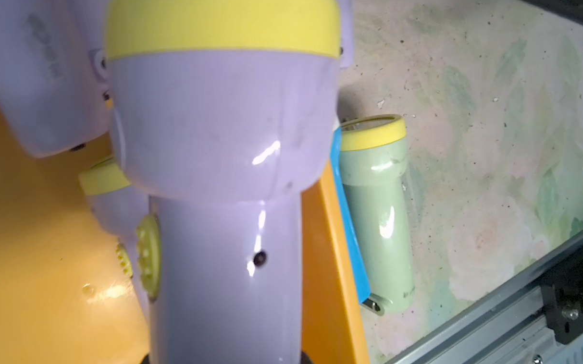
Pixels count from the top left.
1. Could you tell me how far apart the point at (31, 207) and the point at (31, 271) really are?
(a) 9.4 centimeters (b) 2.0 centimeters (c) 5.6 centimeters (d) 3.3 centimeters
(d) 3.3 centimeters
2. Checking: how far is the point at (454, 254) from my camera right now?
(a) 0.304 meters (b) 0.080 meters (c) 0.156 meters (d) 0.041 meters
(a) 0.304 meters
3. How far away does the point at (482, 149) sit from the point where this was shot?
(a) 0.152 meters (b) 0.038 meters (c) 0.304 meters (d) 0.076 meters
(c) 0.304 meters
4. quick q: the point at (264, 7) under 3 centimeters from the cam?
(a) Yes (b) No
(b) No
